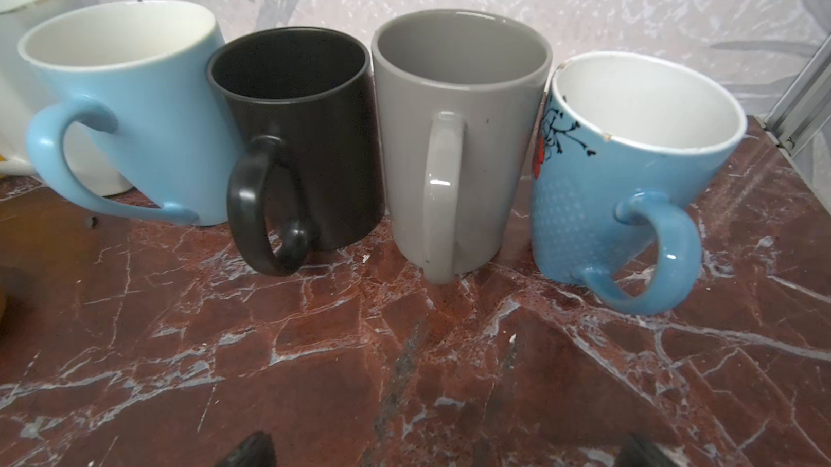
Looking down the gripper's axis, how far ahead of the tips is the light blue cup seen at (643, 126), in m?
0.133
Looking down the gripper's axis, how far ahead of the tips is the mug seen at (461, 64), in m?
0.149
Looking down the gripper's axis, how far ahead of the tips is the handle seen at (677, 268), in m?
0.043
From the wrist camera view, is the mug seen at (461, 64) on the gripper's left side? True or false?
False
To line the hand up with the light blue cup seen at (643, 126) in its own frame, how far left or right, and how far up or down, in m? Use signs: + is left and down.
(-0.112, -0.059)
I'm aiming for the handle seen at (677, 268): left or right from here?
right
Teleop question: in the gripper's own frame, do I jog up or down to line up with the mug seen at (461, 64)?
up
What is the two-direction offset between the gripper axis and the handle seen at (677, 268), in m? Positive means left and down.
(-0.085, -0.028)
